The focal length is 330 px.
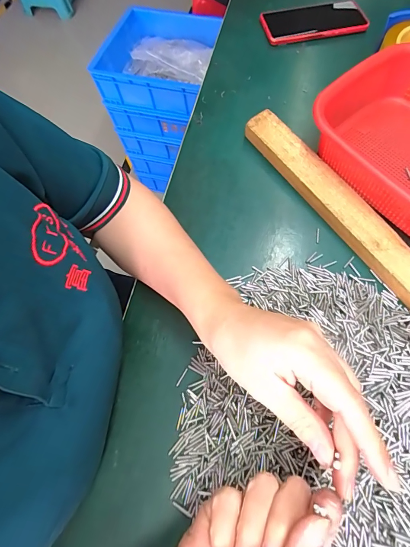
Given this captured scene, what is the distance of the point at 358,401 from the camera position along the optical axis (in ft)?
0.614

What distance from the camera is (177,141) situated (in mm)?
947

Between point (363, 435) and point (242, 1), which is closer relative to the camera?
point (363, 435)

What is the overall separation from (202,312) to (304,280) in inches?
5.26

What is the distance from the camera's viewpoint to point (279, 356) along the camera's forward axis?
0.696 ft

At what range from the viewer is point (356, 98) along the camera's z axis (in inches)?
14.66

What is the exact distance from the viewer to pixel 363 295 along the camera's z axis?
327 mm

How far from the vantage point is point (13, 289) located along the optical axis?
0.211 meters

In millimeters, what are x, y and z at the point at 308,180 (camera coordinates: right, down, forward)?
(120, -108, 354)

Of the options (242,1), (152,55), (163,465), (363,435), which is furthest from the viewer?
(152,55)

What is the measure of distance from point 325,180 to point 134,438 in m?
0.317

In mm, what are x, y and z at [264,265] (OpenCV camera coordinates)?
(67, -11, 351)

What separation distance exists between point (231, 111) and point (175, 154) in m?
0.597

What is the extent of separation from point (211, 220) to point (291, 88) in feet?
0.811

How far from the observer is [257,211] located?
38.2 cm

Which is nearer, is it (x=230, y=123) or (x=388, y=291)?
(x=388, y=291)

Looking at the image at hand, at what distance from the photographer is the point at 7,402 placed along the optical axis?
214 millimetres

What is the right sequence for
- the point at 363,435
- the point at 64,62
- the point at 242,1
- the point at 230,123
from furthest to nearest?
the point at 64,62 → the point at 242,1 → the point at 230,123 → the point at 363,435

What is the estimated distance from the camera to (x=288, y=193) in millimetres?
385

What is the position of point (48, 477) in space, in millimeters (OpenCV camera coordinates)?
(-91, 119, 228)

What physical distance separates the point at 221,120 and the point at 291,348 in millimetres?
342

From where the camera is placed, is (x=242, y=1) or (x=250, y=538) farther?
(x=242, y=1)

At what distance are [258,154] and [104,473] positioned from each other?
363mm
